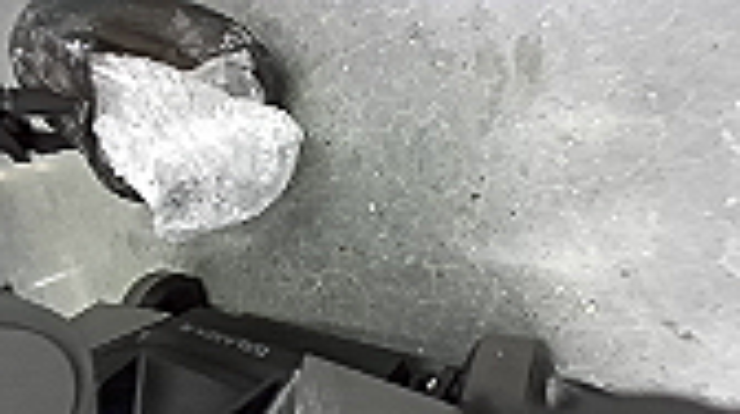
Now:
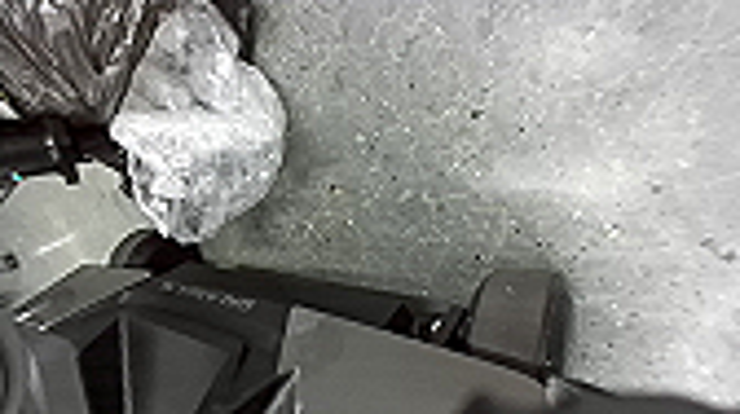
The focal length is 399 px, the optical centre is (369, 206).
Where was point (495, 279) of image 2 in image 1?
[487, 344]
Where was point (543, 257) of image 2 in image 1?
[530, 326]
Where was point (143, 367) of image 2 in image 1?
[154, 406]
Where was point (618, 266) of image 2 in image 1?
[595, 339]
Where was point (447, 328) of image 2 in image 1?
[442, 384]
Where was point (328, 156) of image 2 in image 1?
[341, 220]
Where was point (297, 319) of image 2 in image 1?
[310, 367]
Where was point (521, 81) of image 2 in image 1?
[513, 173]
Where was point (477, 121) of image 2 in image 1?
[475, 202]
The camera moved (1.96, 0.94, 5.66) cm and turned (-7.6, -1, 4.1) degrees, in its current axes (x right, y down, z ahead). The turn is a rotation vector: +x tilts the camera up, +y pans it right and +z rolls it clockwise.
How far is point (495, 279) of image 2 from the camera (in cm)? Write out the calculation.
Match in image 1: (487, 344)
Lens distortion: small
With the camera's turn undone = (487, 344) rotated by (7.6, 1, -4.1) degrees = (498, 279)
Parallax in x = 498 − 495 = 3 px, too small to triangulate
Depth ≈ 34.1 cm
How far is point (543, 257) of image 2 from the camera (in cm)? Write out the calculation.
Match in image 1: (530, 326)
Lens distortion: small
With the camera's turn undone = (530, 326) rotated by (7.6, 1, -4.1) degrees = (540, 259)
Parallax in x = 540 − 543 = -3 px, too small to triangulate
Depth ≈ 38.0 cm
